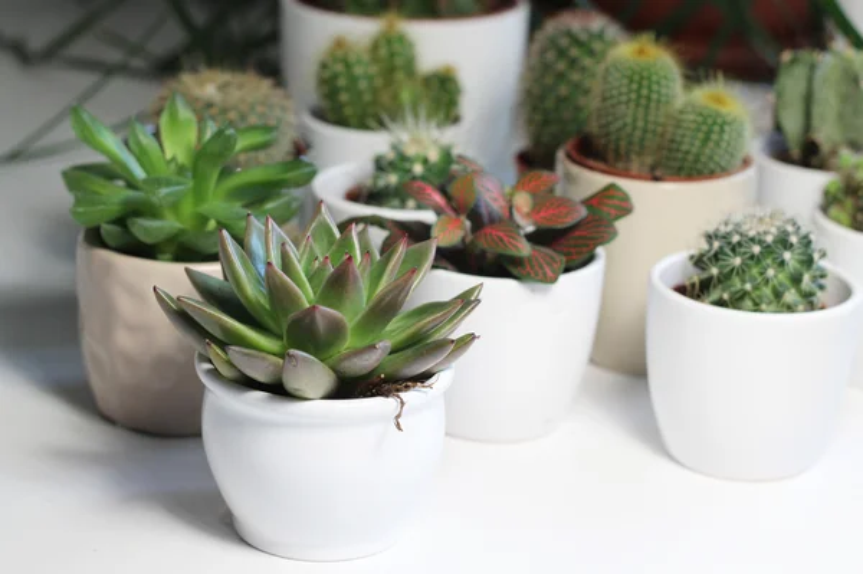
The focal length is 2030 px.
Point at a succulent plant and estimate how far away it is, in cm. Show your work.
Pixel: (321, 312)
Edges: (157, 298), (473, 335)
Size in pixels = √((473 − 157)² + (335 − 298)²) = 318 px
Real size ≈ 11.0 cm
Distance from the camera = focal length × real size ÷ size in pixels = 2030 × 11.0 ÷ 318 = 70.2 cm
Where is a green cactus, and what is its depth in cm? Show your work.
Pixel: (563, 78)
Edges: (535, 163), (587, 10)
Size in pixels = √((587 − 535)² + (163 − 10)²) = 162 px
Real size ≈ 8.1 cm
Distance from the camera = focal length × real size ÷ size in pixels = 2030 × 8.1 ÷ 162 = 101.5 cm
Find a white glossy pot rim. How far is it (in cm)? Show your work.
Pixel: (312, 407)
Edges: (209, 390), (442, 393)
Size in pixels = √((442 − 209)² + (393 − 390)²) = 233 px
Real size ≈ 8.0 cm
Distance from the camera = focal length × real size ÷ size in pixels = 2030 × 8.0 ÷ 233 = 69.7 cm
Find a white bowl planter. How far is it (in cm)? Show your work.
Pixel: (320, 465)
Edges: (207, 456), (432, 474)
Size in pixels = √((432 − 207)² + (474 − 456)²) = 226 px
Real size ≈ 7.9 cm
Distance from the camera = focal length × real size ÷ size in pixels = 2030 × 7.9 ÷ 226 = 71.0 cm
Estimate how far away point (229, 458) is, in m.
0.716
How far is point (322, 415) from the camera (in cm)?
69.6
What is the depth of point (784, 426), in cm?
80.4
